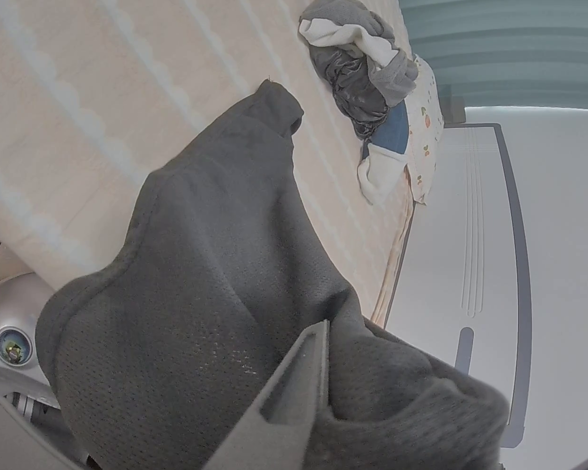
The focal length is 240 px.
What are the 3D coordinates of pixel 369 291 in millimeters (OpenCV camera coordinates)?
(204, 159, 651)

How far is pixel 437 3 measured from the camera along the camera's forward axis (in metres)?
0.857

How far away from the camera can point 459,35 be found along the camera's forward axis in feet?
3.102

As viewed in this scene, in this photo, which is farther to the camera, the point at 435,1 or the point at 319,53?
the point at 435,1

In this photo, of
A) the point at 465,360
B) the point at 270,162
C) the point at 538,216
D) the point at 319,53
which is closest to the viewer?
the point at 270,162

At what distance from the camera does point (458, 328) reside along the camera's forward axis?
583mm

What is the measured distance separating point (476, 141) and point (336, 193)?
3.518 feet

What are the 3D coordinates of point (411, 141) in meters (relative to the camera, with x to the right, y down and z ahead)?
(0.410, -0.328, 0.760)

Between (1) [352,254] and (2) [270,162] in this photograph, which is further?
(1) [352,254]

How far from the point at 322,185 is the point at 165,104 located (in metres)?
0.274

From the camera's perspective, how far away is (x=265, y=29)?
25.4 cm

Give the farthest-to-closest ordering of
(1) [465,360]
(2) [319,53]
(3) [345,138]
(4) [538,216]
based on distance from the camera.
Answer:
(4) [538,216] → (1) [465,360] → (3) [345,138] → (2) [319,53]

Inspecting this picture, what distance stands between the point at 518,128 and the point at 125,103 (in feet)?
5.409

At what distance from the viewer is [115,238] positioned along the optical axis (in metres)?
0.176

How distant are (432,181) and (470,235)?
33.6 centimetres

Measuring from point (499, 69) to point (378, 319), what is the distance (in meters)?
1.638

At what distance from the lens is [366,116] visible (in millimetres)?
461

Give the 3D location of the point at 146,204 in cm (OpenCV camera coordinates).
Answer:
(-11.8, -2.1, 18.3)

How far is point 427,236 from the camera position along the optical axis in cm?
81.4

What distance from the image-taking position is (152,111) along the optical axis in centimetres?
18.1

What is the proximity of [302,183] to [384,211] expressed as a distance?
416mm

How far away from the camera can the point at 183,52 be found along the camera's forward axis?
0.613 ft
